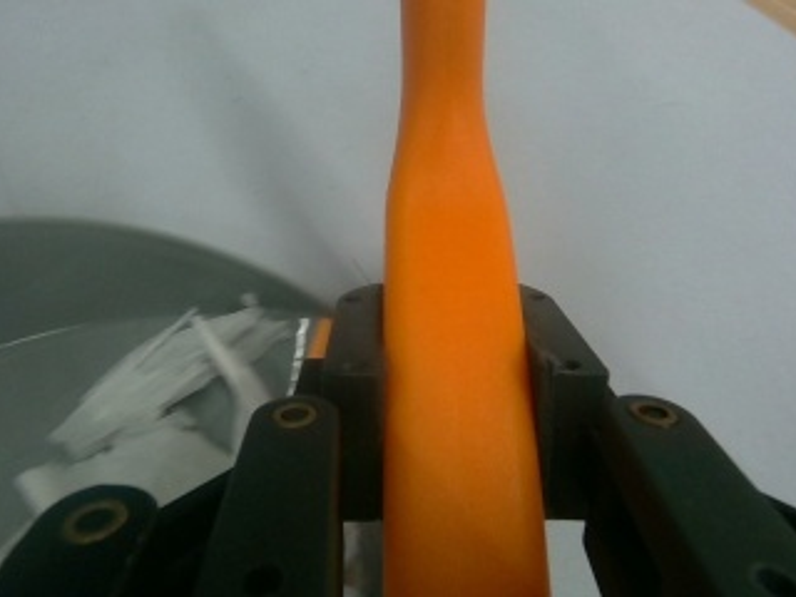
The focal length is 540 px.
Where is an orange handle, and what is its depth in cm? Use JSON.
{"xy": [463, 498], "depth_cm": 7.2}
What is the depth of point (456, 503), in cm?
7.2
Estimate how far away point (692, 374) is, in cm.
15.9
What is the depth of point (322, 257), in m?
0.17
